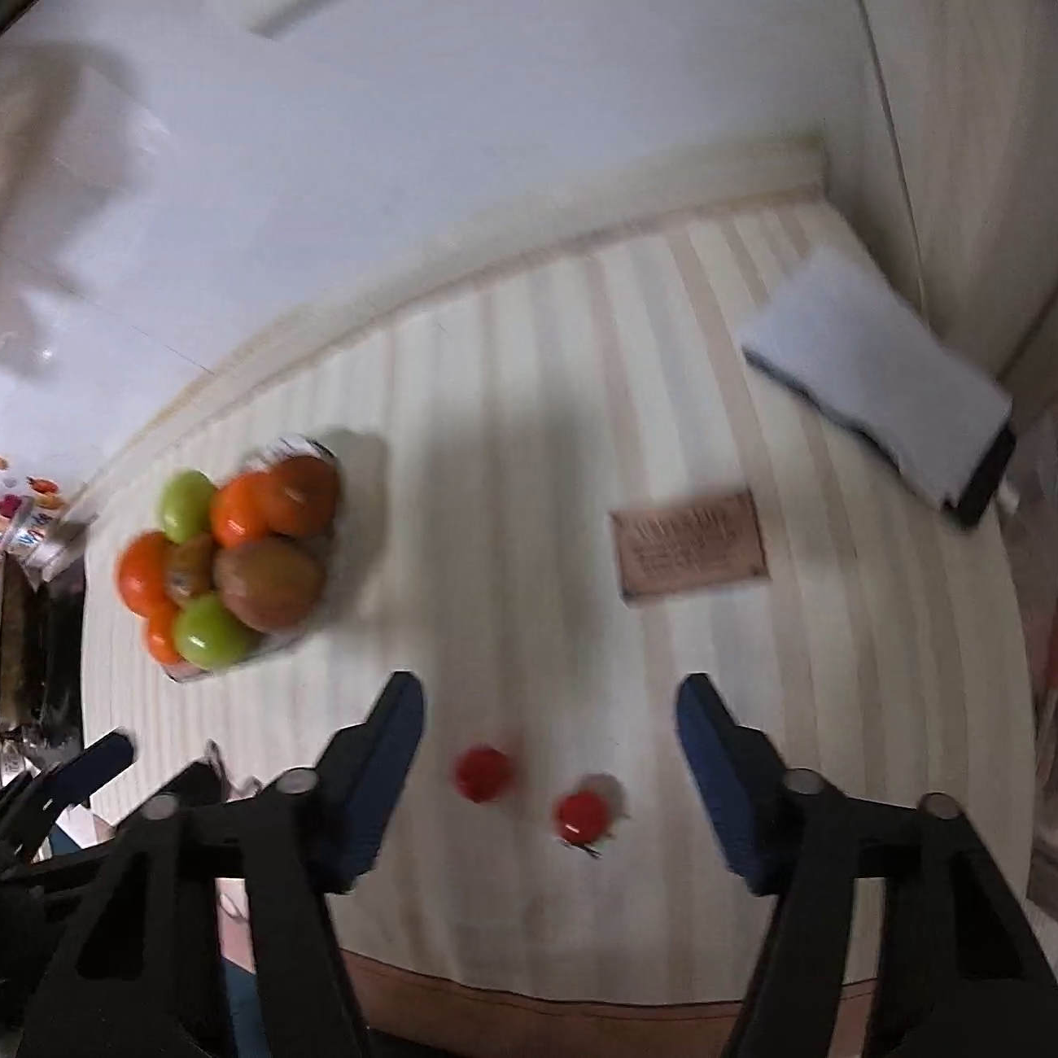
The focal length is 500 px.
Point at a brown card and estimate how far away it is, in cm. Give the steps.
Location: (688, 543)
Opposite edges: (616, 559), (761, 531)
Span in the image = √((761 - 616)² + (559 - 531)²) = 148 px
True span ≈ 7.6 cm
Distance from the camera = focal length × true span / span in the image = 500 × 7.6 / 148 = 25.7 cm
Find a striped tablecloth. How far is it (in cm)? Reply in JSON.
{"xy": [552, 406], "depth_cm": 29.2}
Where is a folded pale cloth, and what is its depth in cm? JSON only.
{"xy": [873, 358], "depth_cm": 21.1}
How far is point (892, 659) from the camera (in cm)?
19.7
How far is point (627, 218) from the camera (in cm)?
29.6
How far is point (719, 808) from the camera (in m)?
0.08
